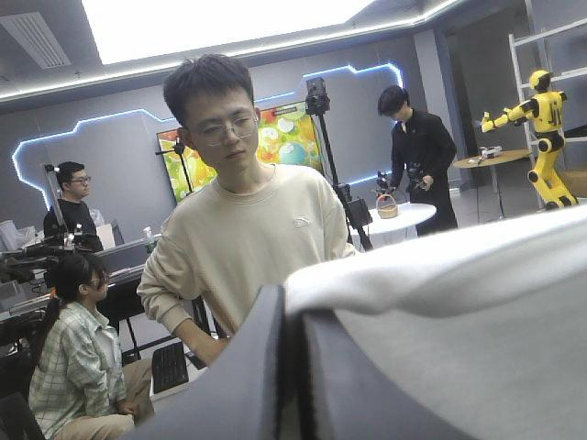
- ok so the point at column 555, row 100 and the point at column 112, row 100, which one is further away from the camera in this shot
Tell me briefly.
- That's the point at column 112, row 100.
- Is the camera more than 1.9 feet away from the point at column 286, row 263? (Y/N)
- Y
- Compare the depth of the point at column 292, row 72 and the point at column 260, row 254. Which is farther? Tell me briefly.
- The point at column 292, row 72.
